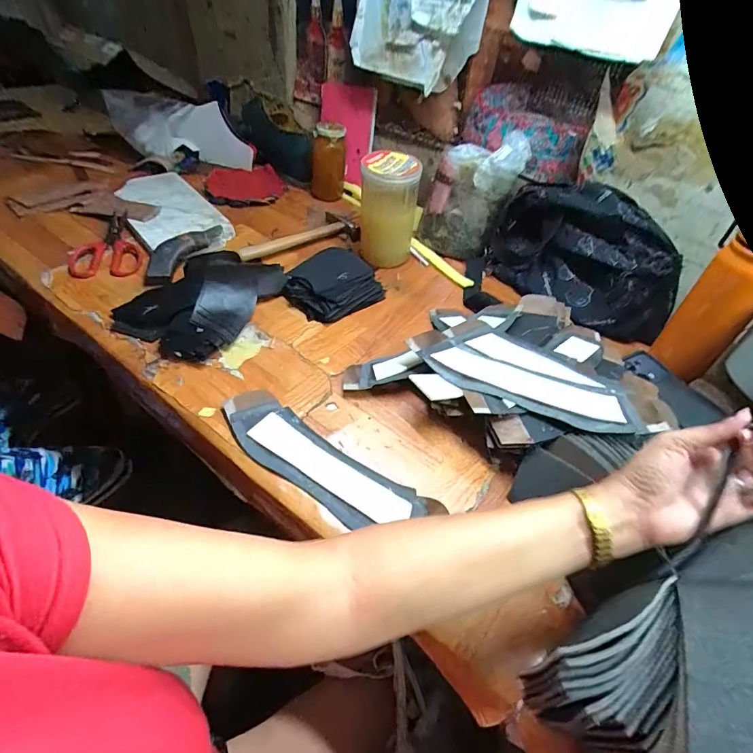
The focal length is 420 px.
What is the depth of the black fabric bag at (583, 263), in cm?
68.2
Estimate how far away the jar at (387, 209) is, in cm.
71.7
